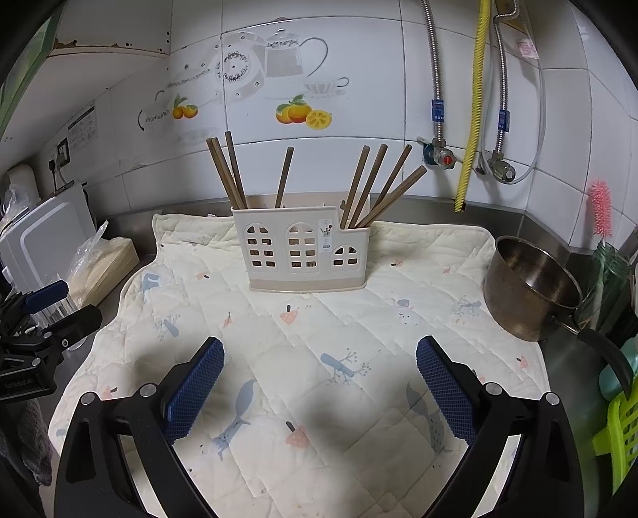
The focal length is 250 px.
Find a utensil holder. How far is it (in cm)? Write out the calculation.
Pixel: (295, 247)
Edge pixels: (240, 244), (368, 240)
Apparent size = √((368 - 240)² + (244 - 240)²) = 128 px
True size ≈ 18.7 cm
Distance from the camera = focal length · true size / apparent size = 250 · 18.7 / 128 = 36.5 cm
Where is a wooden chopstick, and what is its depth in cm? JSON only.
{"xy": [410, 180], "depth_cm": 25.2}
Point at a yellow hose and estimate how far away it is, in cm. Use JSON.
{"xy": [473, 132], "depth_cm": 32.7}
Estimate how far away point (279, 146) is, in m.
0.410
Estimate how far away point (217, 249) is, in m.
0.485
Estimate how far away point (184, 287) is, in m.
0.404
